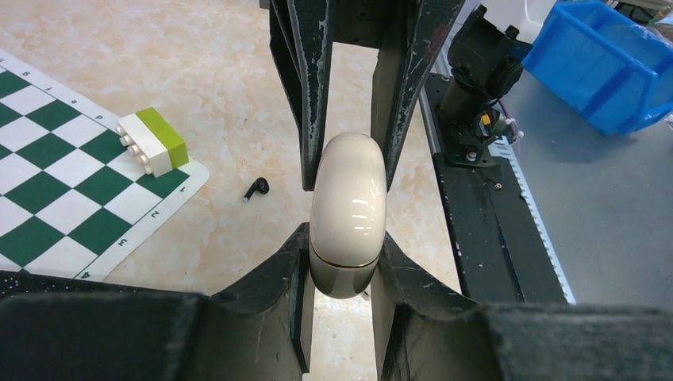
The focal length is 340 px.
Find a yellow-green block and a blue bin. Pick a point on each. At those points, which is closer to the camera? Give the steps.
Yellow-green block: at (152, 119), depth ~ 35.7 cm
Blue bin: at (599, 59), depth ~ 54.5 cm
Comparison: 35.7 < 54.5
Answer: yellow-green block
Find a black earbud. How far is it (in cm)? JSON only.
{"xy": [260, 186], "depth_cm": 36.8}
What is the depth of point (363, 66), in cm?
55.9
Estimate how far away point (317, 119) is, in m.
0.12
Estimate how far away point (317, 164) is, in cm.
12.6
